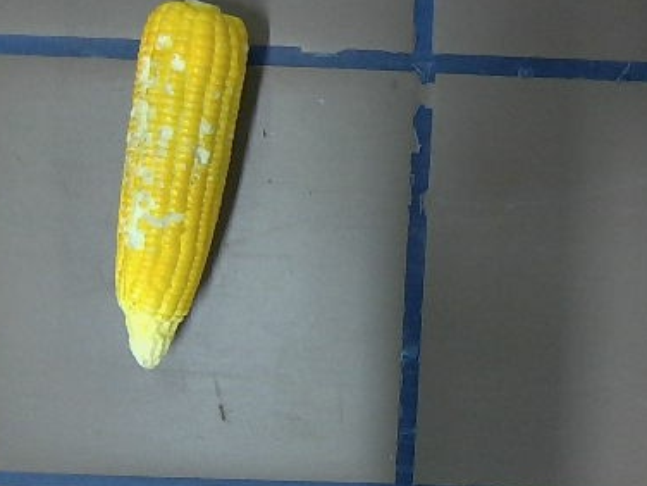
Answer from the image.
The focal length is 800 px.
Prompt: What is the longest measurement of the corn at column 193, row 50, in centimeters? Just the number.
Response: 18.3

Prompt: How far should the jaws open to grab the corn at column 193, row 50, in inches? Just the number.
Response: 1.8

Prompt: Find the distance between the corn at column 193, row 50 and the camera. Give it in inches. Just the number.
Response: 14.1

